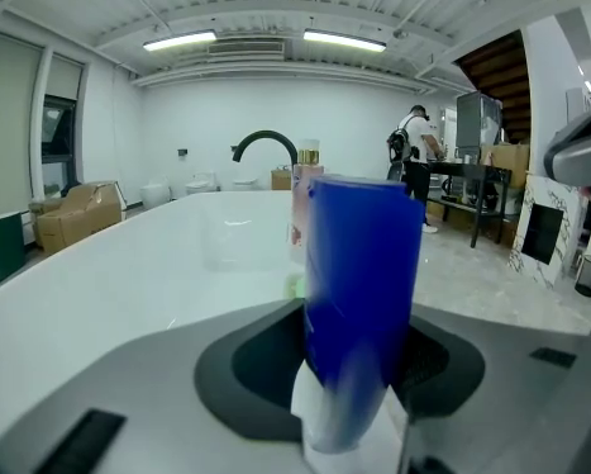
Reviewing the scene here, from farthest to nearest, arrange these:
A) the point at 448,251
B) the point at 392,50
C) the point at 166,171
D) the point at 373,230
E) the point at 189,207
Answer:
the point at 166,171
the point at 392,50
the point at 448,251
the point at 189,207
the point at 373,230

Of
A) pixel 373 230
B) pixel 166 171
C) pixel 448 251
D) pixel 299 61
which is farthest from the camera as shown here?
pixel 166 171

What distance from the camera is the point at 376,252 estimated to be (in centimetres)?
12.4

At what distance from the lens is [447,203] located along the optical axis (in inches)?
72.41

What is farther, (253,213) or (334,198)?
(253,213)

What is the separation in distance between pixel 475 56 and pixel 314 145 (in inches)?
142.27

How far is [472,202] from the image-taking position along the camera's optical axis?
1.72 meters

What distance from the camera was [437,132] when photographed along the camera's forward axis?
10.549 ft

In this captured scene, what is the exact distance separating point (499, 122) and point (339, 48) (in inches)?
114.41

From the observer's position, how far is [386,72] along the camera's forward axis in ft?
9.01

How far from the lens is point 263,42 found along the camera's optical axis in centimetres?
202.6

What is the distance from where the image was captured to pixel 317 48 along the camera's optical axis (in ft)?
7.73

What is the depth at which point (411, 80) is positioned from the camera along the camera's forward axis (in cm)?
243.5

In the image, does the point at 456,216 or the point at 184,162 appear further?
the point at 184,162

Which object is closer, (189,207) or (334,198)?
(334,198)

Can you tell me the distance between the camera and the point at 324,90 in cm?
300.0

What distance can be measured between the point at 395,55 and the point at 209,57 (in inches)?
124.06

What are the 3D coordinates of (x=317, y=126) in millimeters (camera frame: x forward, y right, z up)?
(3267, 352, 2122)

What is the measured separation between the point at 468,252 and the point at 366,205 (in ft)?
6.62

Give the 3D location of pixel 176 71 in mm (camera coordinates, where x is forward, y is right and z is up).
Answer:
(2467, -2286, 2764)

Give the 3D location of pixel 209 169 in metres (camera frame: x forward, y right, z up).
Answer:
(3.539, -1.723, 1.268)

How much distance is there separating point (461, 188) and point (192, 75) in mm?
5151

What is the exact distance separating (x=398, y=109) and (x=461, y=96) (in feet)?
5.10
